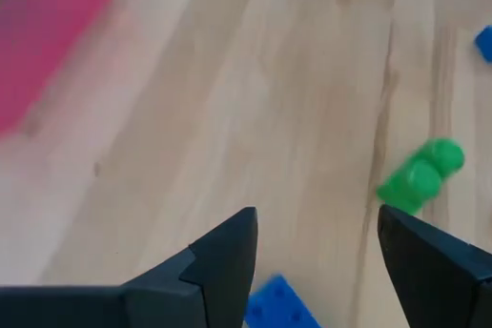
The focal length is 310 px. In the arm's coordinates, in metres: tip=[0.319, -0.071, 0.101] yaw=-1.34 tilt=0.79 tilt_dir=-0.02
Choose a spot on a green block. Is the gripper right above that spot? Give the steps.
Green block: pixel (421, 173)
Spot straight below the gripper: (266, 261)
Gap right in the image ≈ 0.102 m
Gap up in the image ≈ 0.056 m
Image right, in the arm's axes = (cos(yaw), sin(yaw)) = (cos(-1.34), sin(-1.34)) = (0.229, -0.973)
Image up, in the arm's axes = (-sin(yaw), cos(yaw)) = (0.973, 0.229)
Move = gap right × image right + gap up × image up = 0.102 × (0.229, -0.973) + 0.056 × (0.973, 0.229) = (0.078, -0.086) m
Goal = tip + move = (0.319, -0.071) + (0.078, -0.086) = (0.397, -0.157) m
Length of the move = √(0.078² + (-0.086)²) = 0.116 m
Lined up (within 0.02 m)? 0.116 ≥ 0.02, so no
